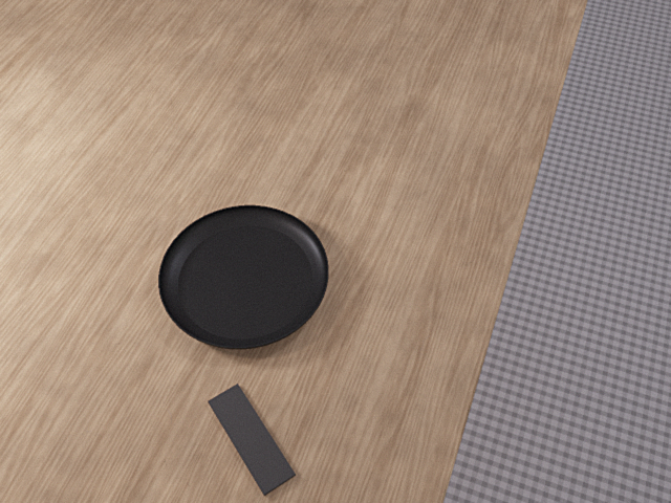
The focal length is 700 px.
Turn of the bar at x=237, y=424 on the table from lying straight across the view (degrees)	56 deg
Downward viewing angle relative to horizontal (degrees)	55 deg
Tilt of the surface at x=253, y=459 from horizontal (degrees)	0 deg
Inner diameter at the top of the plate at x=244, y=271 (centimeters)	17.3cm
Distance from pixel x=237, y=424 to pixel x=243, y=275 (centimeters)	16.5cm
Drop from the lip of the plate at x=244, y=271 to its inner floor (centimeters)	1.5cm
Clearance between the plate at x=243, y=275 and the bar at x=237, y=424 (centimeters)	3.2cm
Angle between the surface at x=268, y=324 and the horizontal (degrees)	0 deg
